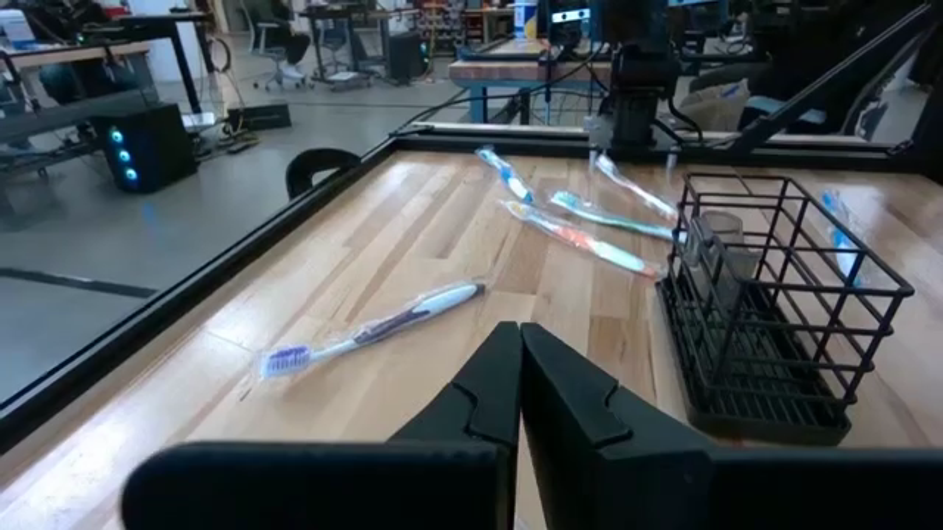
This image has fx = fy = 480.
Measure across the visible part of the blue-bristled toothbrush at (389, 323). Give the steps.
True span: about 18.4 cm
Edges: (261, 371), (483, 288)
Span in pixels = sqrt((483 - 261)^2 + (371 - 288)^2) = 237 px
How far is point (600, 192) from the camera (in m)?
0.587
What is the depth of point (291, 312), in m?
0.394
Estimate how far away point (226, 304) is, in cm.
40.7
